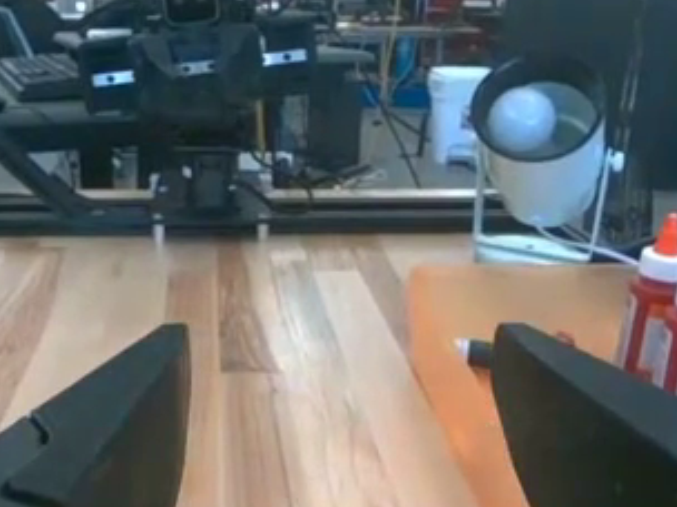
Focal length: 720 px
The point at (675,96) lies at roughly 3721 mm from the camera.
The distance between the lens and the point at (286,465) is 400 mm.
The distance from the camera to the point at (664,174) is 3864 mm.
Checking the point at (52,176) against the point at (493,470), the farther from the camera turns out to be the point at (52,176).
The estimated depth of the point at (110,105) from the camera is 568 mm.
